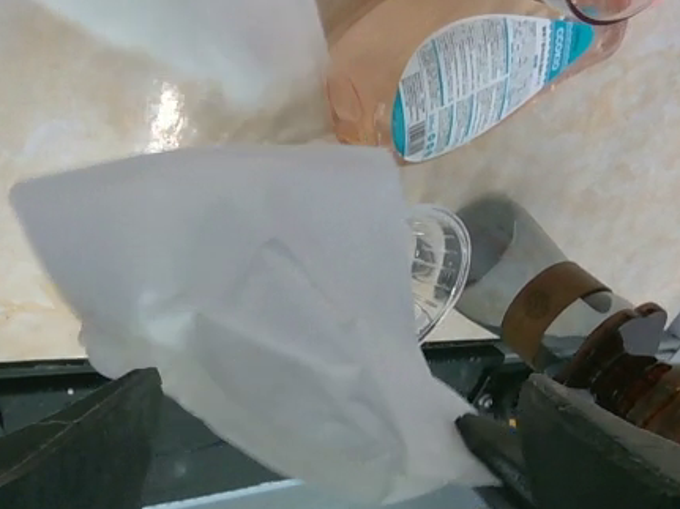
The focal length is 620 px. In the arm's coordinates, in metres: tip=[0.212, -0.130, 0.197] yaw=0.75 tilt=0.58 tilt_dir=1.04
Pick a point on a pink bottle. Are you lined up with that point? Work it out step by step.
Pink bottle: at (466, 81)
Where the gripper would land: (335, 389)
Offset right in the image ~ 0.153 m
Offset up in the image ~ 0.003 m
Image right, in the arm's axes = (cos(yaw), sin(yaw)) = (cos(0.75), sin(0.75)) = (0.732, 0.682)
Image up, in the arm's axes = (-sin(yaw), cos(yaw)) = (-0.682, 0.732)
Move = offset right * image right + offset up * image up = 0.153 * (0.732, 0.682) + 0.003 * (-0.682, 0.732) = (0.110, 0.107) m
Goal = tip + move = (0.212, -0.130) + (0.110, 0.107) = (0.322, -0.023) m
Distance to move = sqrt(0.110**2 + 0.107**2) = 0.153 m
Lined up (within 0.02 m)? 0.153 >= 0.02, so no
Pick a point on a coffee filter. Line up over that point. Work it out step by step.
Coffee filter: at (276, 325)
Where the gripper would land: (335, 389)
Offset right in the image ~ -0.010 m
Offset up in the image ~ 0.019 m
Image right, in the arm's axes = (cos(yaw), sin(yaw)) = (cos(0.75), sin(0.75)) = (0.732, 0.682)
Image up, in the arm's axes = (-sin(yaw), cos(yaw)) = (-0.682, 0.732)
Move = offset right * image right + offset up * image up = -0.010 * (0.732, 0.682) + 0.019 * (-0.682, 0.732) = (-0.020, 0.007) m
Goal = tip + move = (0.212, -0.130) + (-0.020, 0.007) = (0.192, -0.123) m
Distance to move = sqrt((-0.020)**2 + 0.007**2) = 0.021 m
Lined up before the move (within 0.02 m)? 0.021 >= 0.02, so no
